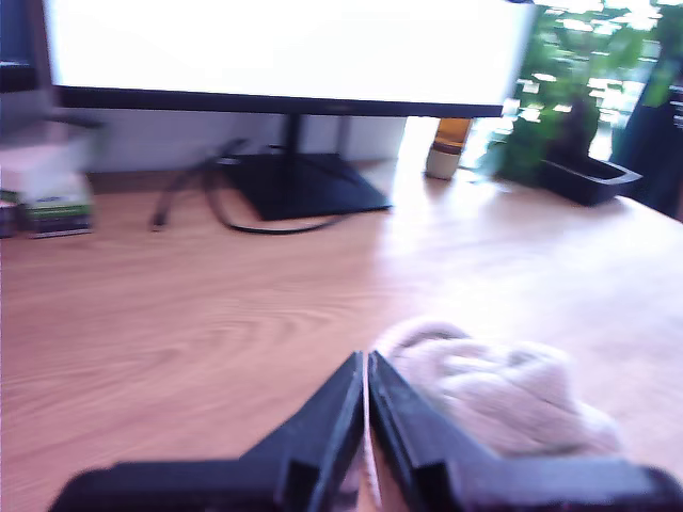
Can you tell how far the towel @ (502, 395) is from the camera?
0.274 meters.
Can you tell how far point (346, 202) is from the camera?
0.585 meters.
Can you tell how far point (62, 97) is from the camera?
0.419 meters.
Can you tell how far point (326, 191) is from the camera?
0.600 meters.
